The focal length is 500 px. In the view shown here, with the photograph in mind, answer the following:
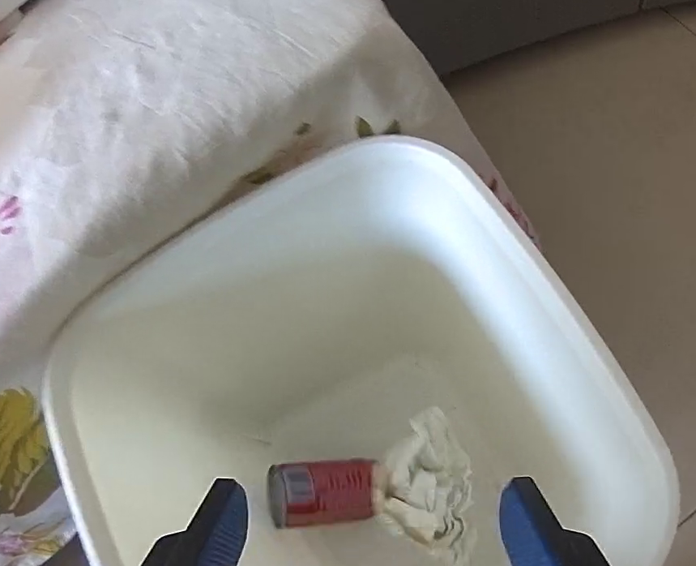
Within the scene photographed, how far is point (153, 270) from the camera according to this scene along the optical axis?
0.214 m

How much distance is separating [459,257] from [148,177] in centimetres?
14.9

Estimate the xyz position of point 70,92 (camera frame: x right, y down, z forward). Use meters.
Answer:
(-0.146, -0.106, 0.222)

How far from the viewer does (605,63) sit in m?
0.563

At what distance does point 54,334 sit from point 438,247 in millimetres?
194

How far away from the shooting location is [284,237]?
24.3 centimetres

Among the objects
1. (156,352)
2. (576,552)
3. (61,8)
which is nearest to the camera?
(576,552)

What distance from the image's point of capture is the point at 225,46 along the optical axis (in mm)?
205

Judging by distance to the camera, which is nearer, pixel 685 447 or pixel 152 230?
pixel 152 230

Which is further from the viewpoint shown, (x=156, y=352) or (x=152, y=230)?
(x=156, y=352)

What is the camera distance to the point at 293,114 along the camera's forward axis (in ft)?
0.643

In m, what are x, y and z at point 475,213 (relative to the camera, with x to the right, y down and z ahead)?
(0.053, -0.030, 0.206)

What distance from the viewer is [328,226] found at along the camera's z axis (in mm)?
252

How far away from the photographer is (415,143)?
217mm

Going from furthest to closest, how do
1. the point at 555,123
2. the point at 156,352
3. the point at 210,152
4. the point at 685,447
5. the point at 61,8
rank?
the point at 555,123 → the point at 685,447 → the point at 61,8 → the point at 156,352 → the point at 210,152

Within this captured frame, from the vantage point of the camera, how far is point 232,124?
0.186m

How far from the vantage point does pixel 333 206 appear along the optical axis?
241mm

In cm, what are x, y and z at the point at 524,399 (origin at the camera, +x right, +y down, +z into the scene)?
(9.2, 5.9, 24.4)

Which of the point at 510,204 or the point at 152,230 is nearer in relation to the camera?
the point at 152,230

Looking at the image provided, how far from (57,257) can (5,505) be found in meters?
0.183

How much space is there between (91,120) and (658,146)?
57.3 cm

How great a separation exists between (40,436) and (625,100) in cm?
67.8

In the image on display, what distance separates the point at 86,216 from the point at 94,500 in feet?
0.395
